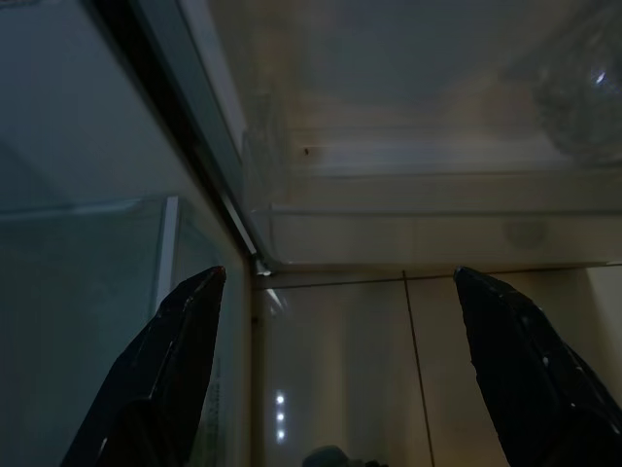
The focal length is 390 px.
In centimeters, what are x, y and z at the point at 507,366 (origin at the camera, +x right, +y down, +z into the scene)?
(4.1, 2.8, 8.0)

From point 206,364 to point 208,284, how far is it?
19 millimetres

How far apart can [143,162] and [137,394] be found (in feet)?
0.747

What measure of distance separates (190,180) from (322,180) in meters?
0.098

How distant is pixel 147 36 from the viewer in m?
0.190

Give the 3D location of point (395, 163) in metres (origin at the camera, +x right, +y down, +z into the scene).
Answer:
(0.064, -0.052, 0.294)

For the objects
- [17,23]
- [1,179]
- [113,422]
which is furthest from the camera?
[1,179]

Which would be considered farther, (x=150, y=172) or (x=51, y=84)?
(x=150, y=172)

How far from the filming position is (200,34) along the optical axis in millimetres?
182

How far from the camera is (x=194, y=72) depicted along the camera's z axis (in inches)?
8.06

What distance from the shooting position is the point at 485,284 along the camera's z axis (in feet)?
0.303

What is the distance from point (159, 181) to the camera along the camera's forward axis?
28.2cm

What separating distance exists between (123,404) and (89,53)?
18.6 cm

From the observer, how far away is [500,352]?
83 mm

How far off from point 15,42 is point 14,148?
0.274 ft

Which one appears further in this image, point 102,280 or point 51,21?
point 102,280

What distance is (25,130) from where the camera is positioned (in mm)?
225

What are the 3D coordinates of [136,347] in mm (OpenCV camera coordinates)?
(-34, 22, 74)

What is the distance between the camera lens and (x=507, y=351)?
8.0 centimetres

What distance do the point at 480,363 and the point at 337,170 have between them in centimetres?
21.6

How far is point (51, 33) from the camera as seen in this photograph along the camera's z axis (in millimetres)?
175

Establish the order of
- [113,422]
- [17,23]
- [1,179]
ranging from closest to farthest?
[113,422] → [17,23] → [1,179]

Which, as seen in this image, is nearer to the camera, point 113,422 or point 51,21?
point 113,422
